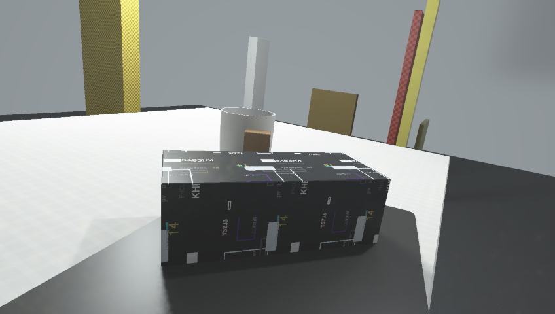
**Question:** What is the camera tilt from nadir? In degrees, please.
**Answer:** 74°.

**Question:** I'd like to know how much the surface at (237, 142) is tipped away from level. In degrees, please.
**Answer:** 88°.

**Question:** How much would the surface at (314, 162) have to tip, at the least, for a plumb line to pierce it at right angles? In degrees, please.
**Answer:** 0°.

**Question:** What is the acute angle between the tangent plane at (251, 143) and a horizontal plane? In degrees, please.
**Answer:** 90°.

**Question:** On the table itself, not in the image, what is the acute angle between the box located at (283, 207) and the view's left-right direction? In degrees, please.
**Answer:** 19°.

